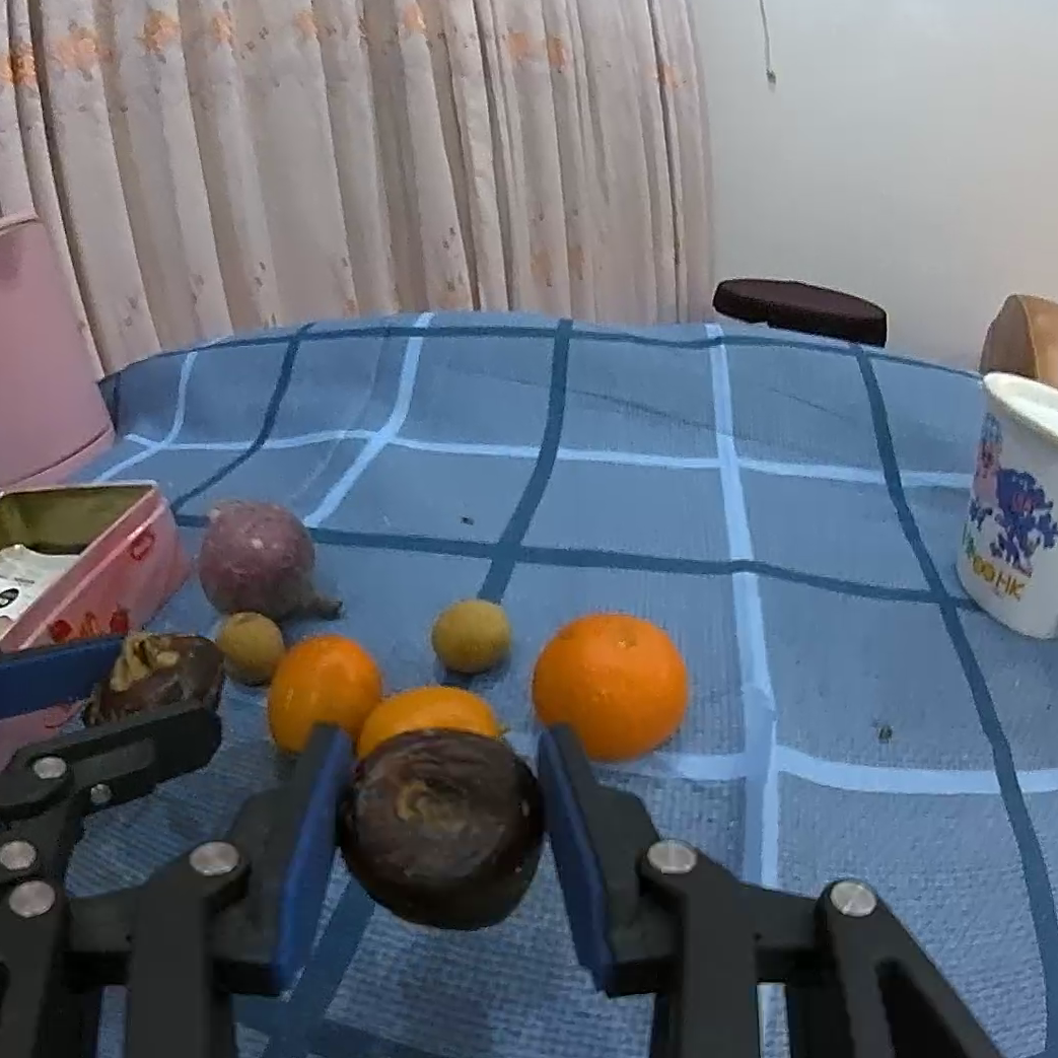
Q: I'm curious how wide the small yellowish fruit @ (x=470, y=634) is. Report lengths in mm. Return JSON.
A: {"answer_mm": 27}
Q: Say the depth of the small yellowish fruit @ (x=470, y=634). Report lengths in mm. Return JSON.
A: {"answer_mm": 210}
